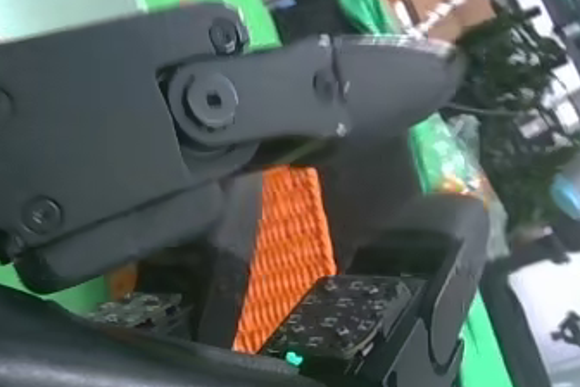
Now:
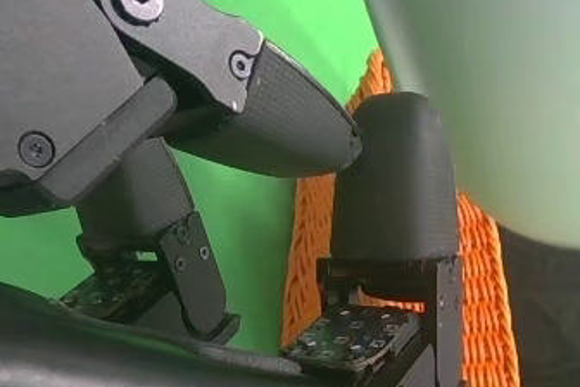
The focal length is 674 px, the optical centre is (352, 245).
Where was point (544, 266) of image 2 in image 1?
[373, 211]
